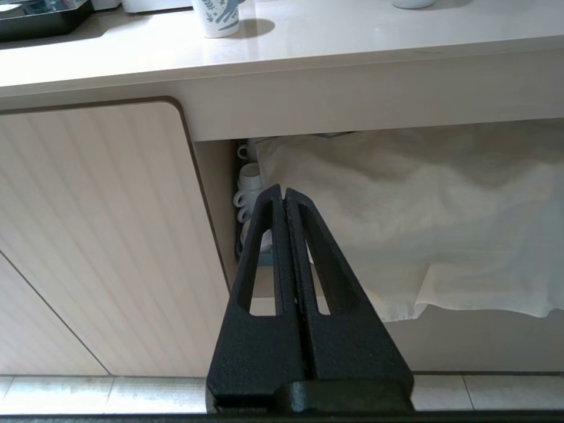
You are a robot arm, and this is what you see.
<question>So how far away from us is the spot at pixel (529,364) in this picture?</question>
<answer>999 mm.</answer>
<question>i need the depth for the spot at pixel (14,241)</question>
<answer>I'd estimate 650 mm.</answer>
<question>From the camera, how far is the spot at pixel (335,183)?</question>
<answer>That's 768 mm.</answer>
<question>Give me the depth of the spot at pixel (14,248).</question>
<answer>666 mm or so.</answer>
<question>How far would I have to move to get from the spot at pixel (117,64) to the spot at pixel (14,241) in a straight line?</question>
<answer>About 407 mm apart.</answer>
